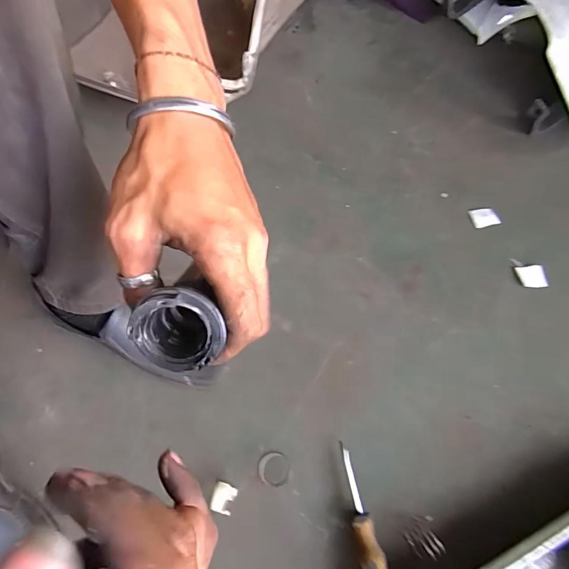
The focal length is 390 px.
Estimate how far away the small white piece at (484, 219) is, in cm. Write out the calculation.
Opposite edges: (469, 218), (499, 218)
Actual size ≈ 4.3 cm
Size in pixels = 499 - 469 = 30 px
Depth = focal length × actual size / size in pixels = 390 × 4.3 / 30 = 55.9 cm
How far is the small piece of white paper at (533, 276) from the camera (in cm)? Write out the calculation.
Opposite edges: (513, 267), (549, 285)
Actual size ≈ 5.3 cm
Size in pixels = √((549 - 513)² + (285 - 267)²) = 40 px
Depth = focal length × actual size / size in pixels = 390 × 5.3 / 40 = 51.7 cm
